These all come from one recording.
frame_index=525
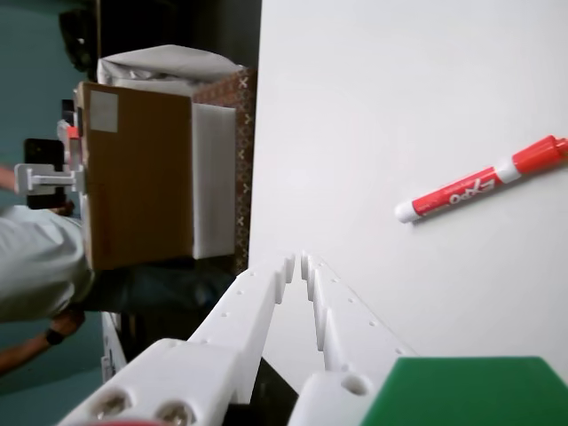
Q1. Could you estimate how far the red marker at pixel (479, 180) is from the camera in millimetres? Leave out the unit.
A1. 227

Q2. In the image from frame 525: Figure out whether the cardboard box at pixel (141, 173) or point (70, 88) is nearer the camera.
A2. cardboard box at pixel (141, 173)

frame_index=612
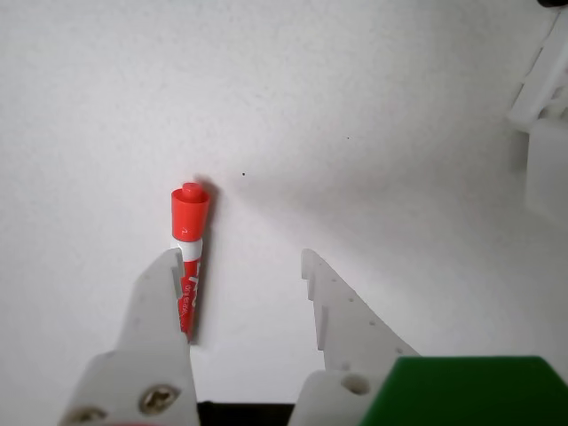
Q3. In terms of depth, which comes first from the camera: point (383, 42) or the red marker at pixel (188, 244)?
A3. point (383, 42)

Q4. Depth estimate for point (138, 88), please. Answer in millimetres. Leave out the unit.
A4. 140

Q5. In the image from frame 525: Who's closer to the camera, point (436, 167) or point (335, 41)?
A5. point (436, 167)

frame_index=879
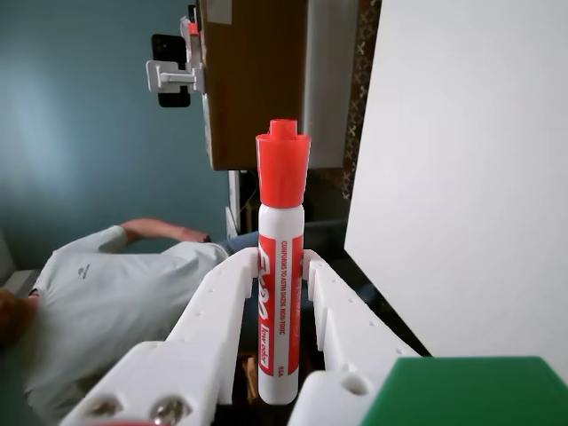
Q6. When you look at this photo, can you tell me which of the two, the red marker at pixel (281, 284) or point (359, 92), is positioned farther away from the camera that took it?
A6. point (359, 92)

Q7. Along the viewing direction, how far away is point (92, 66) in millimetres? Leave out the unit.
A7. 2958

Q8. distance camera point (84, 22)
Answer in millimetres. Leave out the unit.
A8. 2824

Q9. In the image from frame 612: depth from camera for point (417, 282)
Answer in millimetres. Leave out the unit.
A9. 192

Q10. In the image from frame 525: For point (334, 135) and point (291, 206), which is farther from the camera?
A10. point (291, 206)

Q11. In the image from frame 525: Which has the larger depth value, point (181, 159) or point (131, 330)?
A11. point (131, 330)

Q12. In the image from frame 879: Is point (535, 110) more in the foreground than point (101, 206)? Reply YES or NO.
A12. YES

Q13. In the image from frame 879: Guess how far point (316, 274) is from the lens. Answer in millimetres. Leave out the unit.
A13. 123

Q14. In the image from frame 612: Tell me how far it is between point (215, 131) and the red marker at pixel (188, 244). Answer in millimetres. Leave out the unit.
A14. 60

